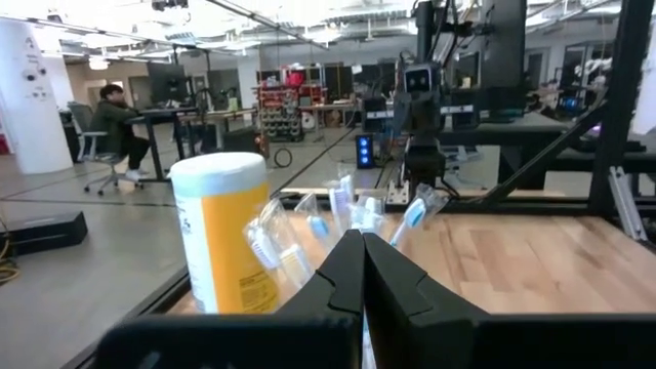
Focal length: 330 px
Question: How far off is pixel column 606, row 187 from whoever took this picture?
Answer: about 0.603 meters

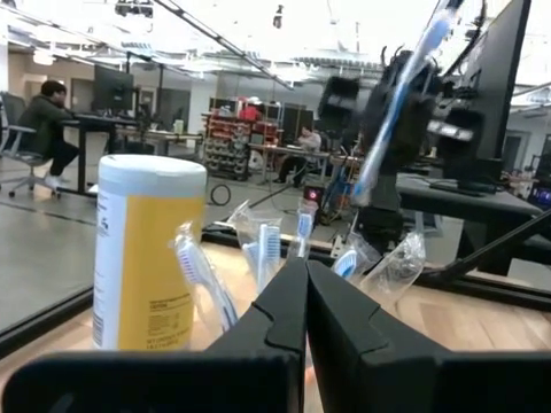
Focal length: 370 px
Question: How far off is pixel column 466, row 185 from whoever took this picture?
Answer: about 1.002 meters

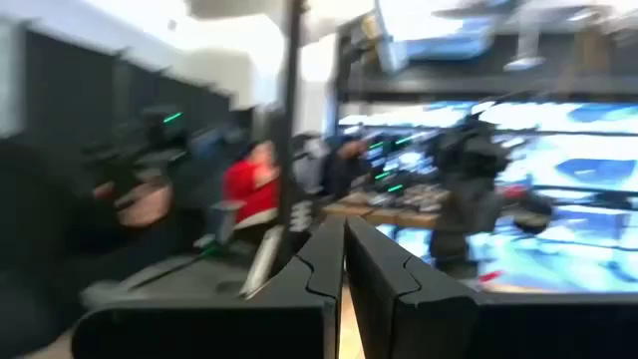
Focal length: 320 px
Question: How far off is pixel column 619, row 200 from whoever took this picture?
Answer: about 3.388 meters

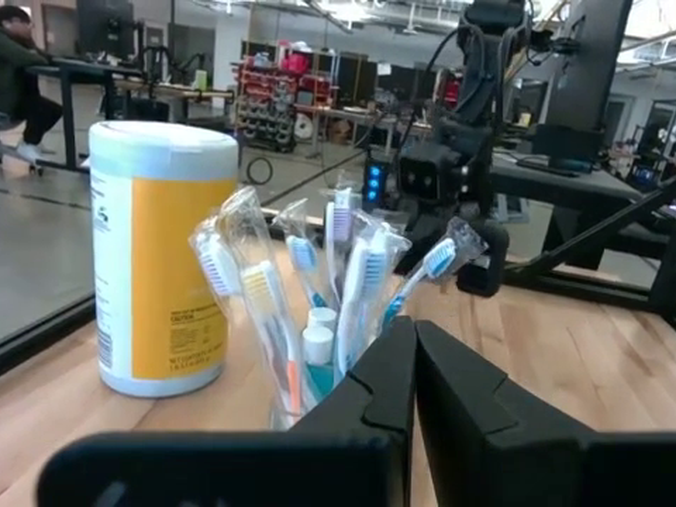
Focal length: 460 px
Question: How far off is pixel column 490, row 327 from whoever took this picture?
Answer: about 0.472 meters

